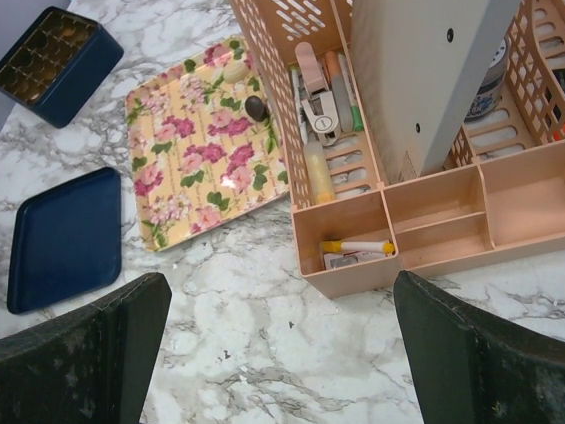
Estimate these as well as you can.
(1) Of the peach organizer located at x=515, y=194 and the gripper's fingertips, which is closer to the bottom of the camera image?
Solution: The gripper's fingertips are nearer the bottom of the camera image than the peach organizer located at x=515, y=194.
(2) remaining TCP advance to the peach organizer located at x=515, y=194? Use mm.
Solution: The peach organizer located at x=515, y=194 is 178mm ahead.
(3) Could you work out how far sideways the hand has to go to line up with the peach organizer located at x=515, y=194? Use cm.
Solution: It's 21.3cm right.
